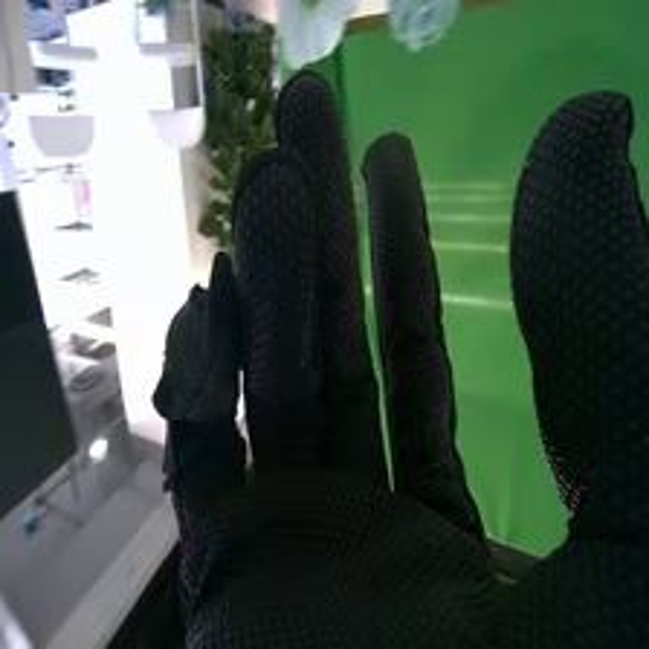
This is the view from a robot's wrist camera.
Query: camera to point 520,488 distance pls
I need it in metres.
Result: 1.205 m.
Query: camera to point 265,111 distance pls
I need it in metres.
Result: 2.535 m.
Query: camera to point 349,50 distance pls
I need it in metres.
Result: 1.194 m.
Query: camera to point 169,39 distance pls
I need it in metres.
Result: 2.193 m.
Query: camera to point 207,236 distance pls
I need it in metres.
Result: 2.692 m.
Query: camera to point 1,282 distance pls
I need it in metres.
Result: 0.655 m.
